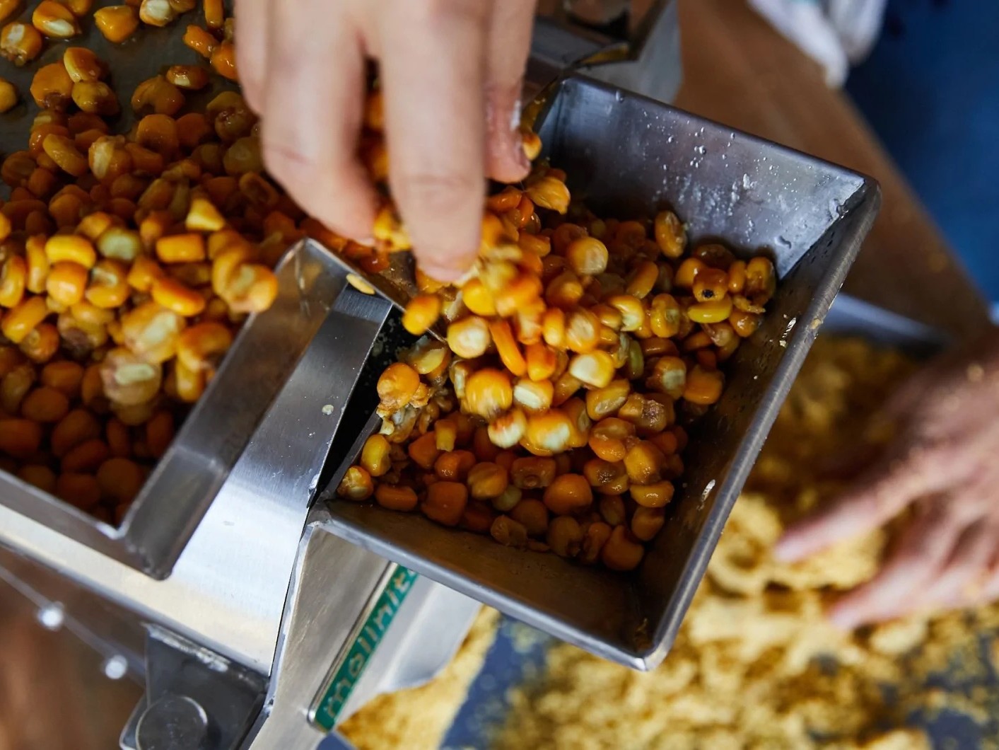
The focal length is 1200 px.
Which is nearer to the camera, would you say: the yellow corn kernel located at (152, 331) or the pile of corn kernels located at (558, 373)? -> The yellow corn kernel
Which is nearer to the camera, would you say: the orange corn kernel located at (129, 377) or the metal feed tray located at (761, 369)? -> The orange corn kernel
What's the camera depth reading for the white and green label located at (362, 648) in cm? -> 36.8 centimeters
